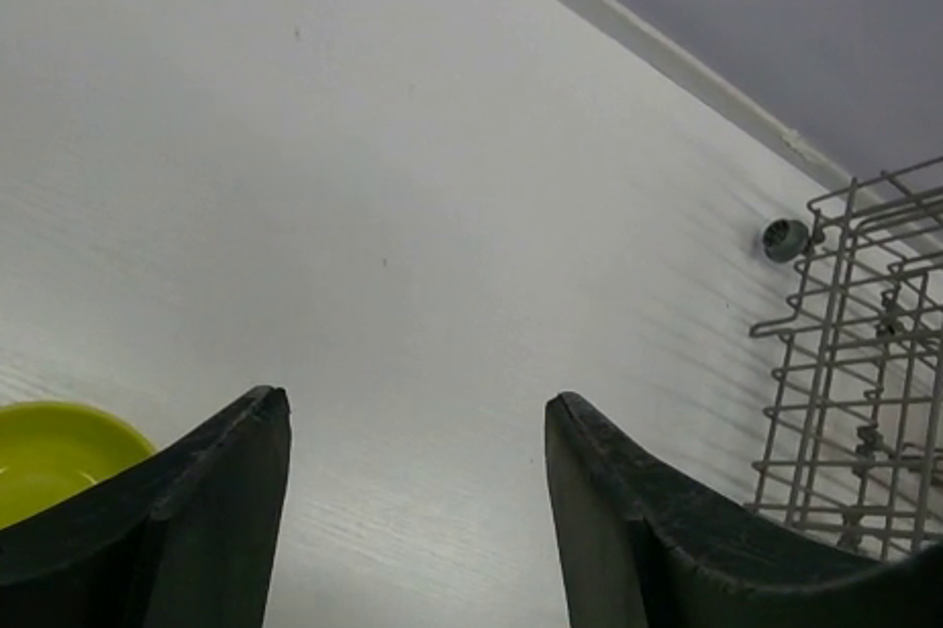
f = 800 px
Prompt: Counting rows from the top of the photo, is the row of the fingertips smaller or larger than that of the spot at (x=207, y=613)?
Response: smaller

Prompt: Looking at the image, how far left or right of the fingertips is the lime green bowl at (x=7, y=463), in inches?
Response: left 7.5

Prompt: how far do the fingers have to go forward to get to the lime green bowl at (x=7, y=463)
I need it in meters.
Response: 0.087

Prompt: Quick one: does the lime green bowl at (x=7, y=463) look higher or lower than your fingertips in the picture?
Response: lower

